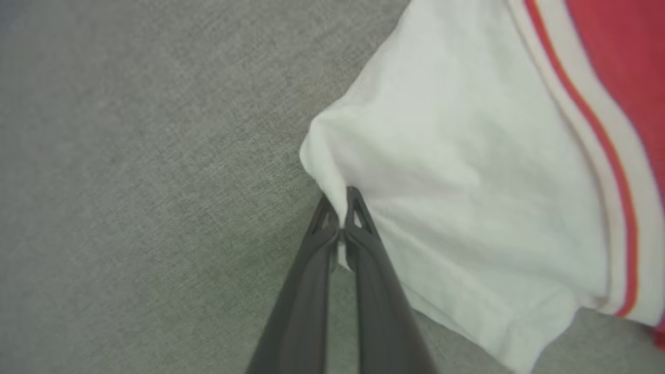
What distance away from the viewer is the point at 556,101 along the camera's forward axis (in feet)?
0.301

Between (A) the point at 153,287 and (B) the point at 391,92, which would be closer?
(B) the point at 391,92

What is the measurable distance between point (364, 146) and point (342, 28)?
0.047 meters

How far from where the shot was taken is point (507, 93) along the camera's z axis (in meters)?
0.093

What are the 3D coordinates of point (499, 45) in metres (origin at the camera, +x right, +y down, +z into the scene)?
(0.062, -0.050, 0.093)

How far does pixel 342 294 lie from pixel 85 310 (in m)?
0.133

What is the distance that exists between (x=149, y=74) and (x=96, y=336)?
0.136 m

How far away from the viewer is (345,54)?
0.325 ft

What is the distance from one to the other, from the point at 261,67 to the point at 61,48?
0.103 meters

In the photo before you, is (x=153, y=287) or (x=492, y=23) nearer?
(x=492, y=23)

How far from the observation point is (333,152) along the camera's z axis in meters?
0.097

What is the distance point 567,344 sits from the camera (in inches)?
4.27

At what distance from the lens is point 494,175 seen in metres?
0.096

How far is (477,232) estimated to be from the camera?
0.097 metres

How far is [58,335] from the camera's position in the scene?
0.419 feet

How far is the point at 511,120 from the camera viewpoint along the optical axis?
0.093m

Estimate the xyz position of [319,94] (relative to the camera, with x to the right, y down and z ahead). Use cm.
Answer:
(-0.5, -3.4, 10.1)

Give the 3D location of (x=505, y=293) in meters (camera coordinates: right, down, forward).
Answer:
(0.070, 0.047, 0.100)

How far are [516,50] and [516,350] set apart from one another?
12.0 cm

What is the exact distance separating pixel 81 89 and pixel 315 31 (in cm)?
11.2
